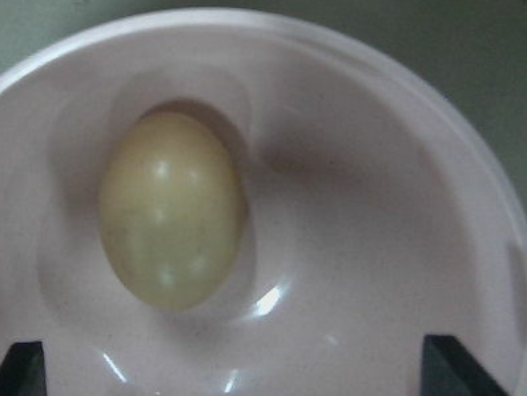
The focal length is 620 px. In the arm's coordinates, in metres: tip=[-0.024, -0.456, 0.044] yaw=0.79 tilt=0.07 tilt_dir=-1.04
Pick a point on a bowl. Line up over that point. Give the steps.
Bowl: pixel (387, 238)
Going straight down, the gripper lands at: (221, 286)
Offset right in the picture ≈ 0.047 m
Offset up in the picture ≈ 0.024 m
Picture right, in the arm's axes = (cos(yaw), sin(yaw)) = (cos(0.79), sin(0.79)) = (0.704, 0.710)
Picture up, in the arm's axes = (-sin(yaw), cos(yaw)) = (-0.710, 0.704)
Move = offset right · picture right + offset up · picture up = 0.047 · (0.704, 0.710) + 0.024 · (-0.710, 0.704) = (0.016, 0.050) m
Goal = tip + move = (-0.024, -0.456) + (0.016, 0.050) = (-0.008, -0.406) m
Length of the move = √(0.016² + 0.050²) = 0.052 m
Lined up already (within 0.02 m)? 0.052 ≥ 0.02, so no
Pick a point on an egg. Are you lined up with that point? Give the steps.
Egg: pixel (172, 211)
Going straight down, the gripper lands at: (221, 286)
Offset right in the picture ≈ -0.014 m
Offset up in the picture ≈ 0.035 m
Picture right, in the arm's axes = (cos(yaw), sin(yaw)) = (cos(0.79), sin(0.79)) = (0.704, 0.710)
Picture up, in the arm's axes = (-sin(yaw), cos(yaw)) = (-0.710, 0.704)
Move = offset right · picture right + offset up · picture up = -0.014 · (0.704, 0.710) + 0.035 · (-0.710, 0.704) = (-0.035, 0.015) m
Goal = tip + move = (-0.024, -0.456) + (-0.035, 0.015) = (-0.059, -0.441) m
Length of the move = √((-0.035)² + 0.015²) = 0.038 m
Lined up (within 0.02 m)? 0.038 ≥ 0.02, so no
